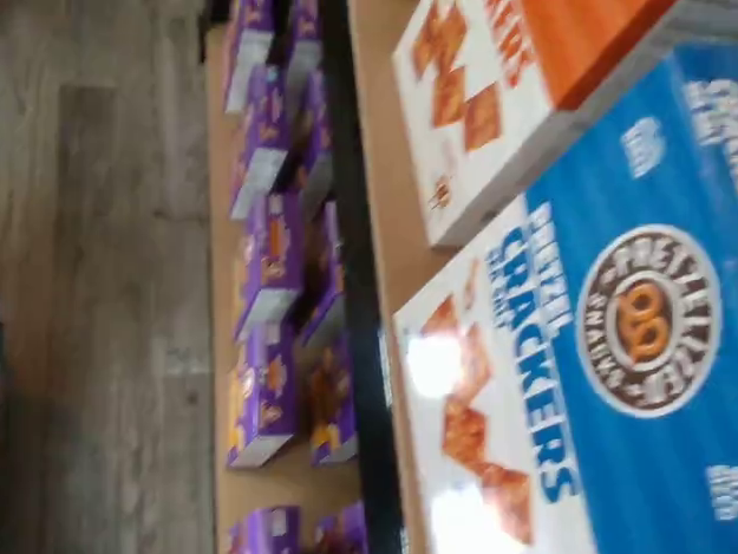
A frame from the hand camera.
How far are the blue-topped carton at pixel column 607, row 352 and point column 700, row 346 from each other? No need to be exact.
approx 4 cm
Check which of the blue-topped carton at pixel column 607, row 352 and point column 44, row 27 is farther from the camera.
Point column 44, row 27, I'd say.
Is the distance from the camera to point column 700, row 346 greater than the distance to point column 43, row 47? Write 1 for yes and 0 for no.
0
